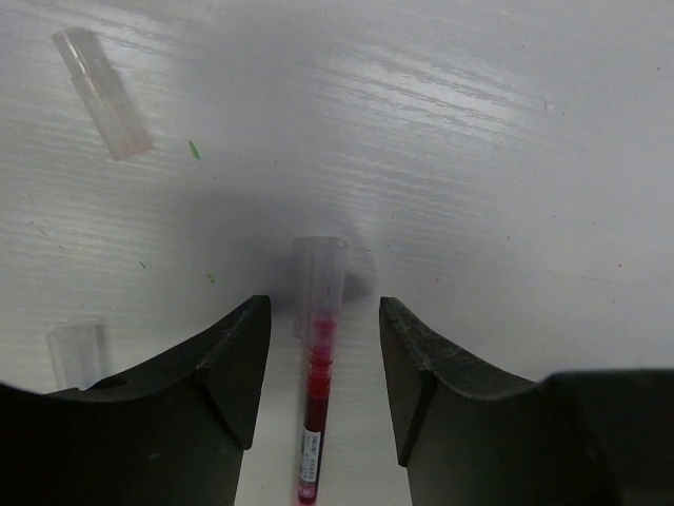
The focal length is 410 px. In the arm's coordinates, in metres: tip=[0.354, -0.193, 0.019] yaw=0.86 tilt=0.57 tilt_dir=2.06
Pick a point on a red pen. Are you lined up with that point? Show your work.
Red pen: pixel (314, 422)
Going straight down, the gripper lands at: (321, 297)
Offset right in the image ≈ -0.004 m
Offset up in the image ≈ -0.056 m
Image right, in the arm's axes = (cos(yaw), sin(yaw)) = (cos(0.86), sin(0.86)) = (0.652, 0.758)
Image up, in the arm's axes = (-sin(yaw), cos(yaw)) = (-0.758, 0.652)
Move = offset right * image right + offset up * image up = -0.004 * (0.652, 0.758) + (-0.056) * (-0.758, 0.652) = (0.040, -0.040) m
New position = tip + move = (0.354, -0.193) + (0.040, -0.040) = (0.394, -0.233) m
Distance to move = sqrt(0.040^2 + (-0.040)^2) = 0.057 m
Lined up (within 0.02 m)? 0.057 >= 0.02, so no
